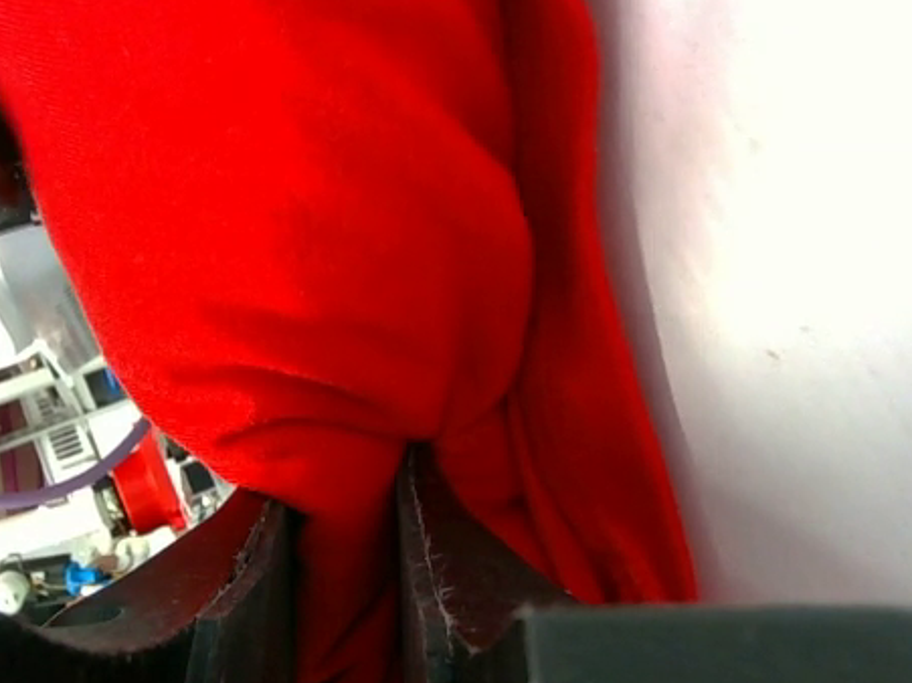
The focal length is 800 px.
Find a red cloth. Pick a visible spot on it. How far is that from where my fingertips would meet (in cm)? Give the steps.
Where the fingertips would meet: at (353, 454), depth: about 14.9 cm
Red cloth: at (294, 87), depth: about 9.9 cm
Ahead = object depth - fingertip depth = 9.9 - 14.9 = -5.0 cm
Right of the fingertips: about -0.6 cm
Down from the fingertips: about -5.2 cm
Total distance = sqrt(ahead^2 + right^2 + down^2) = sqrt((-5.0)^2 + (-0.6)^2 + (-5.2)^2) = 7.2 cm
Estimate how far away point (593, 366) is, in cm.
12.5
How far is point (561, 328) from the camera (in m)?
0.13
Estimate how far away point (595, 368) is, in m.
0.12
